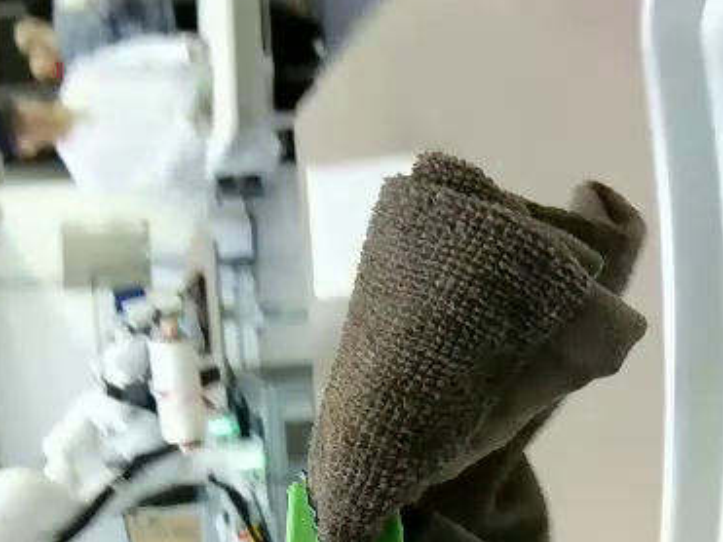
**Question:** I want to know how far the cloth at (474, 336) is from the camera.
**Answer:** The depth is 11.2 cm.

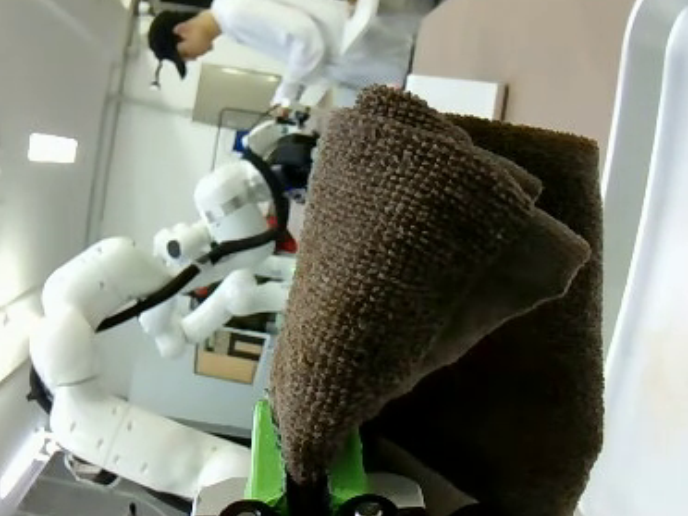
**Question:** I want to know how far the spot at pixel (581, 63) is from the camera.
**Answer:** The depth is 50.9 cm.

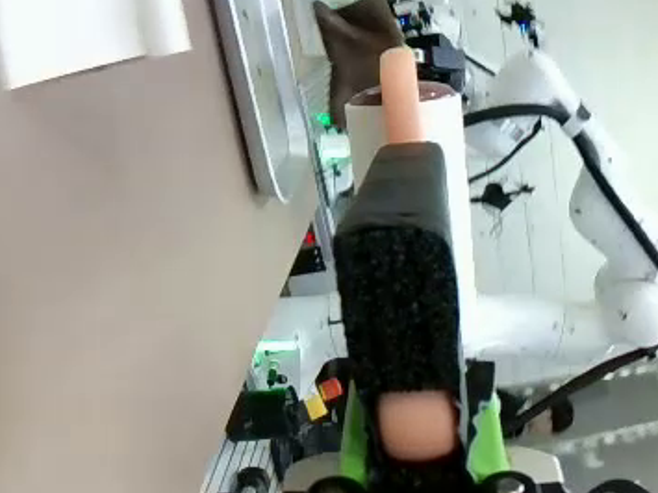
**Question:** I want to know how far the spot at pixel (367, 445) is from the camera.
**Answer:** The depth is 10.7 cm.

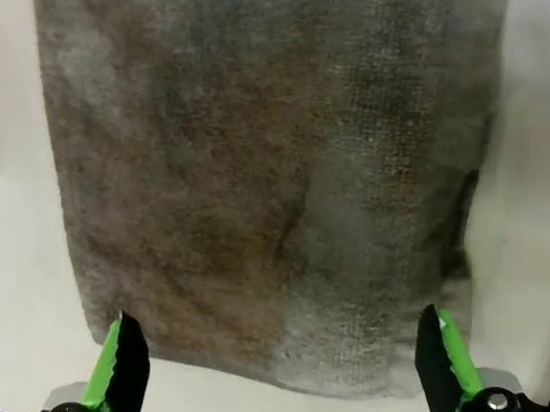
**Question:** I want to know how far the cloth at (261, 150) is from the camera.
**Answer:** The depth is 16.5 cm.

